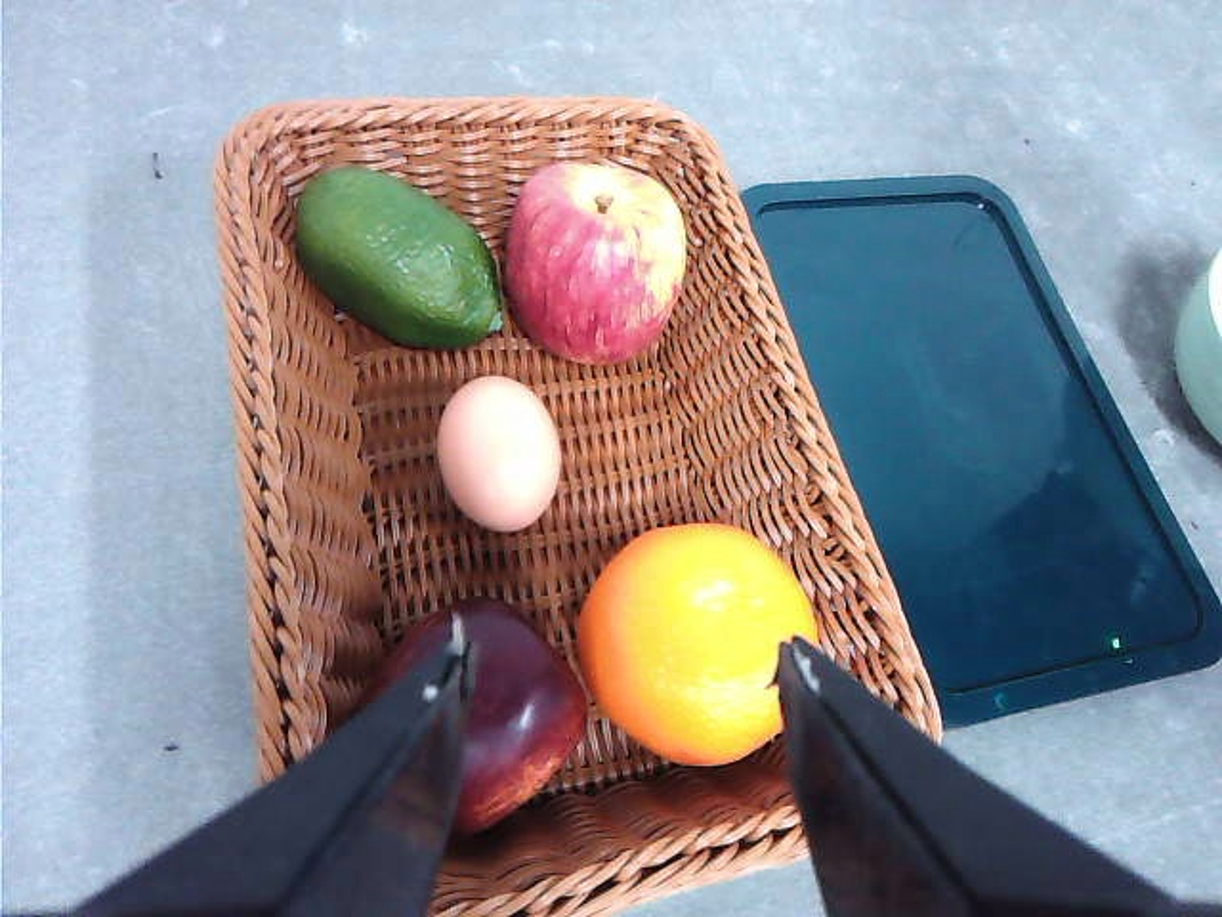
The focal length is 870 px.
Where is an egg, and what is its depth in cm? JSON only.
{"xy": [499, 444], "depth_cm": 30.1}
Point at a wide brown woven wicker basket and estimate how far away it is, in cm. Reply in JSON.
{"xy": [707, 428], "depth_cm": 35.3}
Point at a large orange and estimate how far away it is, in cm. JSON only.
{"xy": [690, 612], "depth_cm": 26.4}
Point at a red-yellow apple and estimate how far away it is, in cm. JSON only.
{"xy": [596, 253], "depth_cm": 31.0}
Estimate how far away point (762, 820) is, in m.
0.248
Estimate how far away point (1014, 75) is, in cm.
54.2
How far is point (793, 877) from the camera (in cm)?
30.3
